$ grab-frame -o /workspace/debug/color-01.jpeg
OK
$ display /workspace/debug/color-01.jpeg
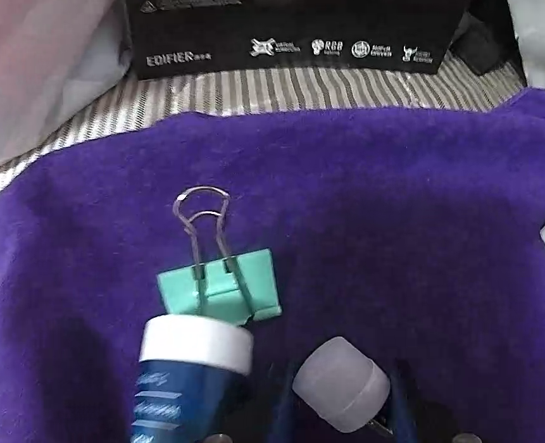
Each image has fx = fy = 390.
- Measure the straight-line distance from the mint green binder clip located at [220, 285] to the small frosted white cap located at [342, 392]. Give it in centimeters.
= 5.8
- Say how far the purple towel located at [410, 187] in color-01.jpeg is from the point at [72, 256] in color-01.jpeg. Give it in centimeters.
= 15.6
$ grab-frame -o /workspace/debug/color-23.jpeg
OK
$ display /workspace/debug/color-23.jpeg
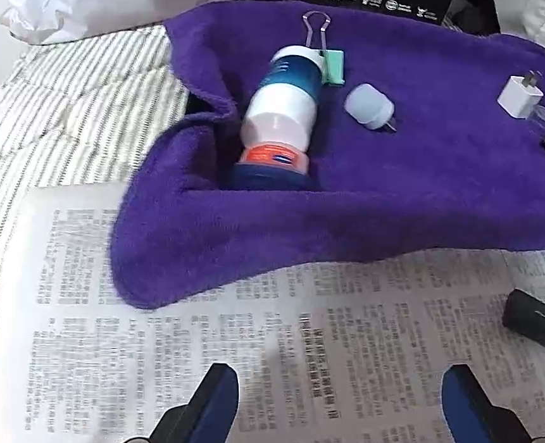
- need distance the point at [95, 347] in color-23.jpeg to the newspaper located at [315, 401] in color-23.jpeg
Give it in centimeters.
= 9.7
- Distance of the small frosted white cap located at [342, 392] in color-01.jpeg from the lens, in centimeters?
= 10.0
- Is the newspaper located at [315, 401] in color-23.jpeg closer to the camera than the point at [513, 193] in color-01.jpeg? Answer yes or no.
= yes
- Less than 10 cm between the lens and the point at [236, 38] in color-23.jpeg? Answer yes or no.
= no
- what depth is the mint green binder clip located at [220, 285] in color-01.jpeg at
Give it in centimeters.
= 13.6
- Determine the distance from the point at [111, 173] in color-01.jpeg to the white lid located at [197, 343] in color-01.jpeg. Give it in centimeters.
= 8.4
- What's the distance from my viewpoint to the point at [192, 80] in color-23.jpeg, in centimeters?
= 20.3
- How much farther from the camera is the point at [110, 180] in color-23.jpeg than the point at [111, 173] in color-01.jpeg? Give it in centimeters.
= 5.7
